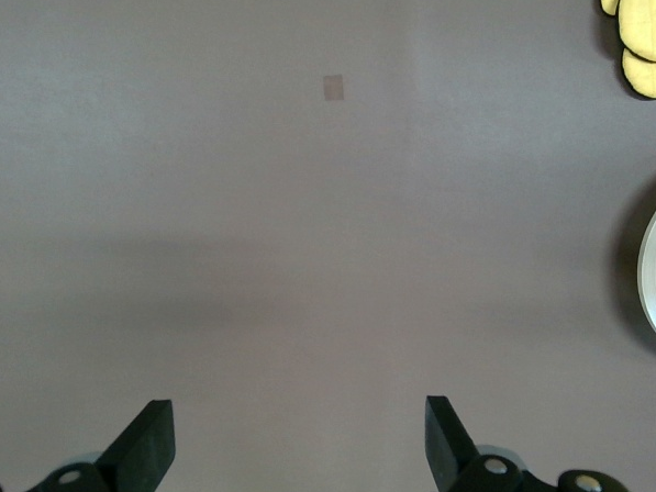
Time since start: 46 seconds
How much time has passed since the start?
46 seconds have passed since the start.
Under 1000mm from the camera, the spot at pixel (25, 165)? Return a boolean.
True
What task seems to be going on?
No clear task can be seen, as the open gripper is just over a mostly empty surface.
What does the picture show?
A mostly bare grey surface seen between two dark gripper fingers, with part of a yellow object and part of a round white object at the right edge.
Can you tell how far the spot at pixel (611, 392) is from the camera in millimetres? Roughly is fine. Reply in plain English.
Measured from the camera, the spot at pixel (611, 392) is 592mm away.
What's the distance to the point at (646, 33) from the camera position in millimetres? Roughly is fine. Reply in plain English.
Measured from the camera, the point at (646, 33) is 481mm away.
Compute the depth of the spot at pixel (608, 13) in camera coordinates. Use millimetres. Roughly is fine. Reply in plain English.
The distance between the lens and the spot at pixel (608, 13) is 497mm.
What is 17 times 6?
17 times 6 is 102.
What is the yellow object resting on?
The plain grey surface.
